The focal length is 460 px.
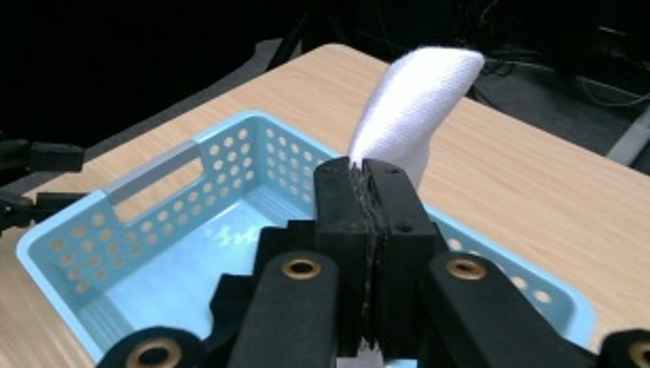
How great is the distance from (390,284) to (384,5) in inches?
67.49

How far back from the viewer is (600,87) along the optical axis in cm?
177.0

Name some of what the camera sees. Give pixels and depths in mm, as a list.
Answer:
- basket [83,273]: 331 mm

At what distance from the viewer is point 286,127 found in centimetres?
38.0

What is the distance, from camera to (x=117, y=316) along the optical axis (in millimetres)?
341

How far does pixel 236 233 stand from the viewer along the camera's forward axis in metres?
0.401

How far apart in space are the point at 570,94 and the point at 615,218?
153.1cm

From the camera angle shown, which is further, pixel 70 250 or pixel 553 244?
pixel 553 244

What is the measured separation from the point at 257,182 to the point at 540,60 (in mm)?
1809

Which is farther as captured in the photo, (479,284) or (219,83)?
(219,83)

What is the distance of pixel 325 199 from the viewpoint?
91 millimetres

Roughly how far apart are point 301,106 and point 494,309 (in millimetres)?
502

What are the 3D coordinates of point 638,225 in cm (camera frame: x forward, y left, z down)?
(42.2, -28.3, 3.7)

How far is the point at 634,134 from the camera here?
149.7cm

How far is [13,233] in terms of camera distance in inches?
15.74

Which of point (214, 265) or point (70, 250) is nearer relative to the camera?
point (70, 250)

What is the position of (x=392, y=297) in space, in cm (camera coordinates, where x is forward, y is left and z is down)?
(7.9, -1.1, 1.9)

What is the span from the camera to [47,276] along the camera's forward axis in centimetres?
30.0
